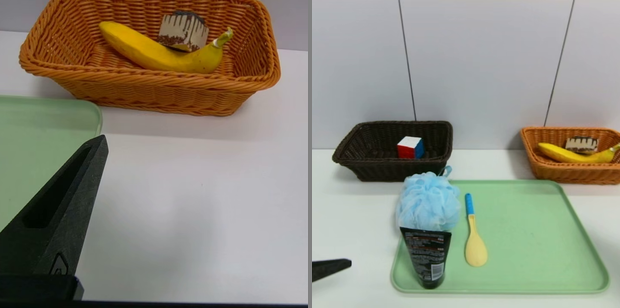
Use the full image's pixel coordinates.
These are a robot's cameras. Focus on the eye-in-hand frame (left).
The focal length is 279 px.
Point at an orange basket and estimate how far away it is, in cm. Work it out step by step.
Pixel: (152, 86)
Edges: (19, 58), (278, 58)
Apparent size = 278 - 19 = 259 px
Real size ≈ 29.0 cm
Depth = focal length · real size / apparent size = 279 · 29.0 / 259 = 31.2 cm
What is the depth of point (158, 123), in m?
0.373
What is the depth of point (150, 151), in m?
0.346
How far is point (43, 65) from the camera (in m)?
0.294
